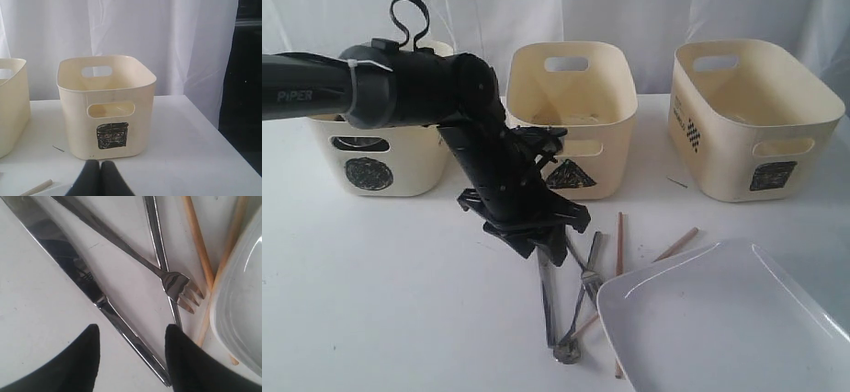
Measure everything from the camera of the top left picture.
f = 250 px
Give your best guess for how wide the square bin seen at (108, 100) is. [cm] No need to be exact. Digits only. 15
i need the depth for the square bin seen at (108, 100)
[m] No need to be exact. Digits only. 0.38
